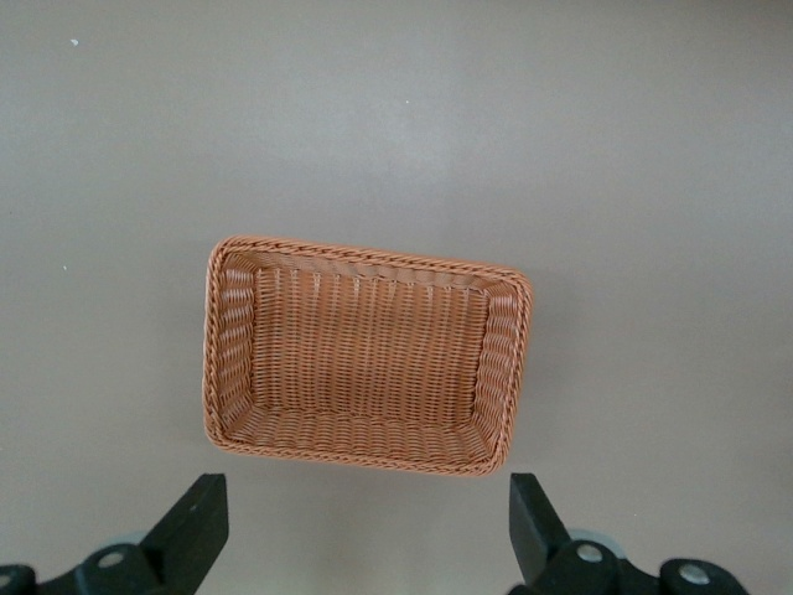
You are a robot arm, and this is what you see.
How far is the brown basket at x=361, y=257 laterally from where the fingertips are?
left 0.031m
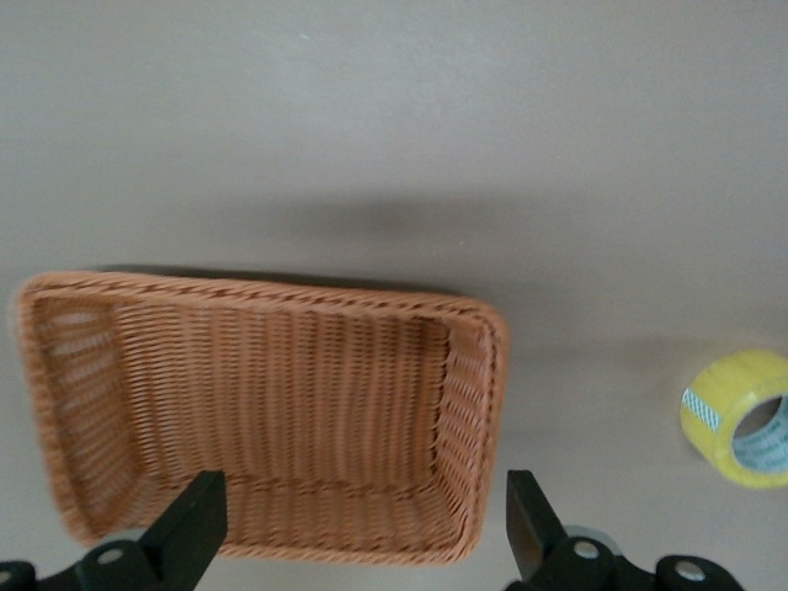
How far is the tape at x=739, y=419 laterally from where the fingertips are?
right 0.289m
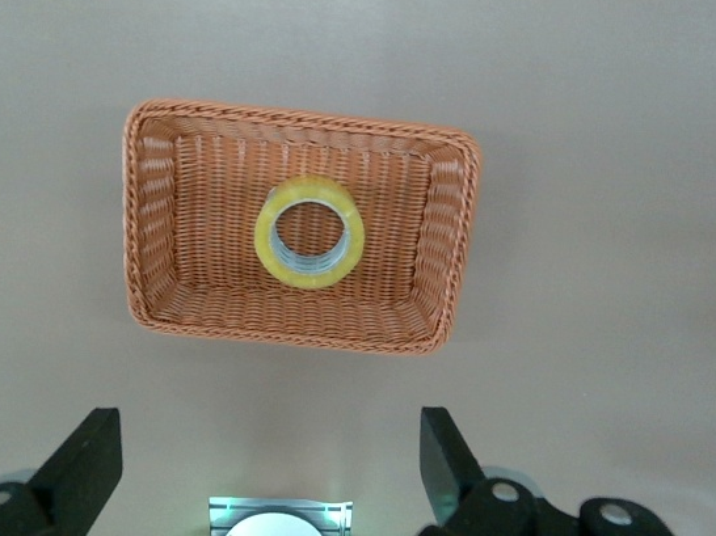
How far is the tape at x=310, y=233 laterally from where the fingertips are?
right 0.016m
